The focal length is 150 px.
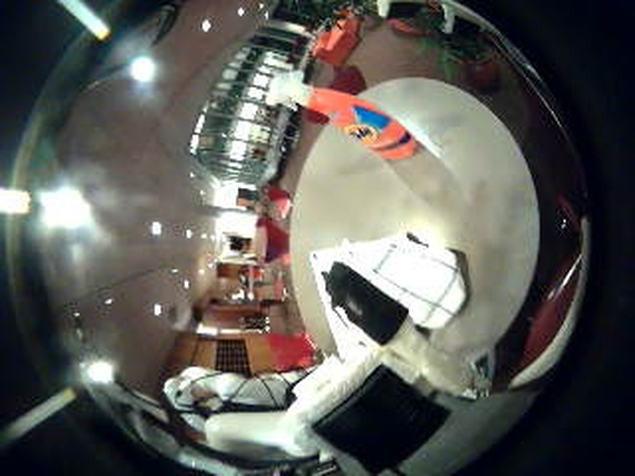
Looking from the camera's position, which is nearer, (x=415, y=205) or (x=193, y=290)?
(x=415, y=205)

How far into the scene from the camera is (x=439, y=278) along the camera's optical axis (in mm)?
165

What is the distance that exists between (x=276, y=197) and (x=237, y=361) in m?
3.85

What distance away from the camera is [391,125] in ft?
0.63

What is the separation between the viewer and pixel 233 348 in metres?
3.09

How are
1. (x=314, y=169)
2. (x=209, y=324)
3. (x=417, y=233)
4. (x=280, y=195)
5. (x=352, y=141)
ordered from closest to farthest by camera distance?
(x=417, y=233), (x=352, y=141), (x=314, y=169), (x=280, y=195), (x=209, y=324)

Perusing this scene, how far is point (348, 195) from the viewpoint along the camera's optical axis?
0.44 metres

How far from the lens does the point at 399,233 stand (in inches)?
10.96

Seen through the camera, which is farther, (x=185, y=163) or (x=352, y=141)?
(x=185, y=163)

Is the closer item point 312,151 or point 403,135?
point 403,135

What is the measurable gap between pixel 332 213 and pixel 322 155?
30.0 centimetres

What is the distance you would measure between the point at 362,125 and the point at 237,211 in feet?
19.63

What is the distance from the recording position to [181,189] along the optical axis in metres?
3.05

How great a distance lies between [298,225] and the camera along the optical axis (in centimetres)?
79.7

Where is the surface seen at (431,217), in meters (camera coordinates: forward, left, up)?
(0.220, -0.200, 0.030)

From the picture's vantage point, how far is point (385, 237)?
30.8 centimetres

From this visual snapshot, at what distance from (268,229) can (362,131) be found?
1.58 m

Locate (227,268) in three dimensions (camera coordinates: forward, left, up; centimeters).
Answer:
(561.2, 364.9, -141.1)

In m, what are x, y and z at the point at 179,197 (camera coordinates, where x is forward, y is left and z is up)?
(3.017, 3.559, 0.977)

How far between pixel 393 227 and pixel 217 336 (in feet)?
17.31

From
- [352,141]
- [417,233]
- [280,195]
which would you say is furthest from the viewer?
[280,195]

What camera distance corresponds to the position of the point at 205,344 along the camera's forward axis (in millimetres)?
2910

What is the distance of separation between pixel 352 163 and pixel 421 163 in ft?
0.76
